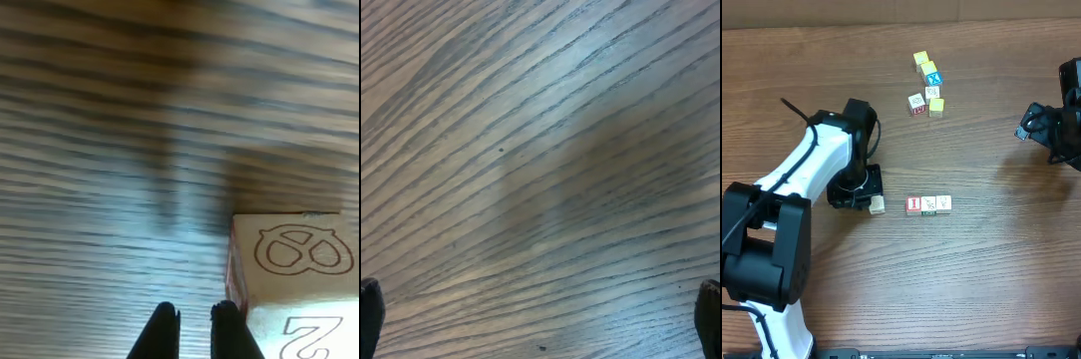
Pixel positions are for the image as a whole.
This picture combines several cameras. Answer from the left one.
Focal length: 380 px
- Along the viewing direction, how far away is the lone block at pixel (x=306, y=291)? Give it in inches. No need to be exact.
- About 3 inches from the camera.
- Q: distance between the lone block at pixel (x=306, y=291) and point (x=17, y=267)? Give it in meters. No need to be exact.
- Roughly 0.08 meters in a straight line.
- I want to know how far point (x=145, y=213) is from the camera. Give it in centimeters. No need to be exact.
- 10 centimeters or so.
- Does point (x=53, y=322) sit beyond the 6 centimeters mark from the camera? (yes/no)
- Yes.
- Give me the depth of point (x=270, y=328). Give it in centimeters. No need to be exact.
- I'd say 8 centimeters.
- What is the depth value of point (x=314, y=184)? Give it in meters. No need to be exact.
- 0.10 meters from the camera.
